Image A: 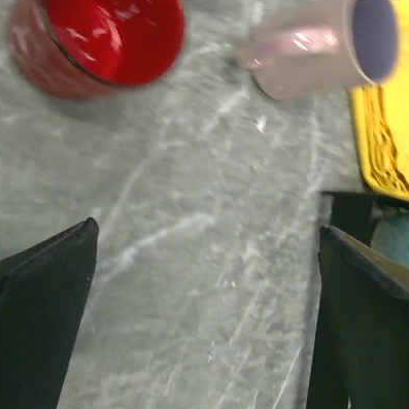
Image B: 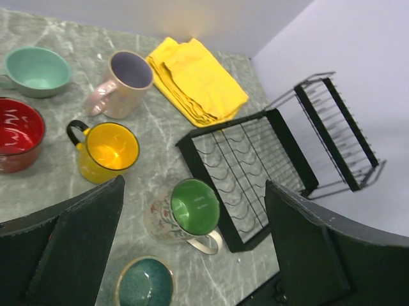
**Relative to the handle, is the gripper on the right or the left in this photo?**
right

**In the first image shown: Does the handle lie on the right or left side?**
right

